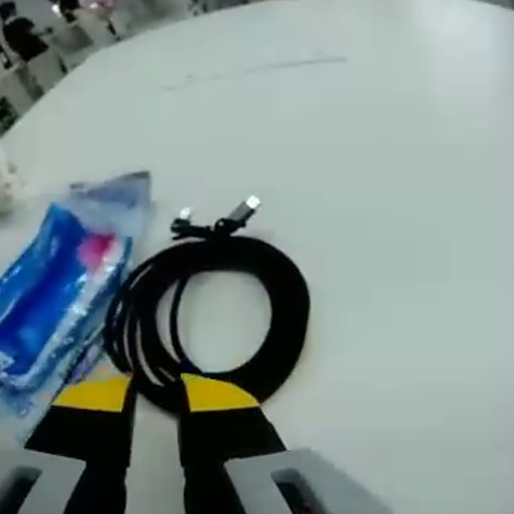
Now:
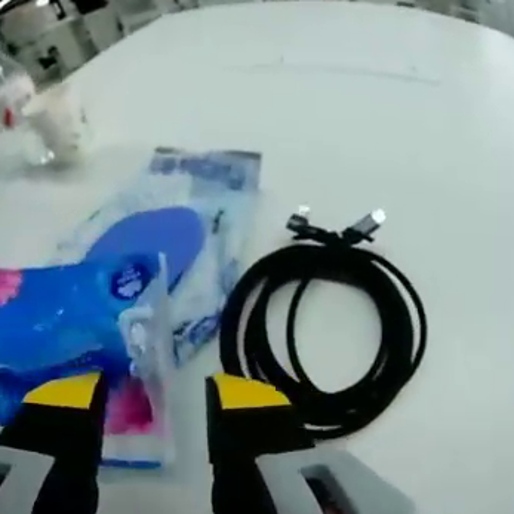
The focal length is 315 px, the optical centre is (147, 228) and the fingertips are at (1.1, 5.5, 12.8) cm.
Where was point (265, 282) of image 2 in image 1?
[151, 285]
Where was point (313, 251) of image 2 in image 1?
[196, 247]
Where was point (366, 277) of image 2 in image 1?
[249, 262]
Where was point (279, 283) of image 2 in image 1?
[168, 283]
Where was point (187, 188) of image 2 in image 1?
[93, 215]
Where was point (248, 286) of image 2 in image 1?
[134, 292]
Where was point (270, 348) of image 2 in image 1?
[162, 345]
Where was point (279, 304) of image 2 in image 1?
[164, 303]
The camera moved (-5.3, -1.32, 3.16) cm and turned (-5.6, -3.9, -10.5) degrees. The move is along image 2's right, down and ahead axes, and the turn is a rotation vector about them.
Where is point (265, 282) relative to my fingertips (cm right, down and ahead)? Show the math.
In image 1: (151, 285)
Lens distortion: small
Without the rotation = (151, 285) rotated by (5.6, 3.9, 10.5) degrees = (165, 256)
Disparity in x = 165 − 265 = -100 px
Pixels from centre = 165 − 147 = 18 px
Depth = (focal length × move right − pixels from centre × move ahead) / disparity = (315 × (-5.3) − 18 × 3.16) / (-100) = (-1669.5 − 56.88) / (-100) = -1726.38 / (-100) = 17.3 cm
Right of the camera ≈ 6.9 cm
Down from the camera ≈ 3.1 cm
From the fingertips = (right, down, depth) − fingertips = (6.9, 3.1, 17.3) − (1.1, 5.5, 12.8) = (5.8, -2.4, 4.5) cm
Is that point where the fingertips would close? no
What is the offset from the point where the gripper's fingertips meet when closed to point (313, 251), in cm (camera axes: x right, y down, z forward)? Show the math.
In image 1: (196, 247)
Lens distortion: too large to triangulate
Depth by eye ≈ 16.0 cm
Right of the camera ≈ 9.3 cm
Down from the camera ≈ 1.3 cm
From the fingertips = (right, down, depth) − fingertips = (9.3, 1.3, 16.0) − (1.1, 5.5, 12.8) = (8.2, -4.2, 3.2) cm
Is that point where the fingertips would close? no
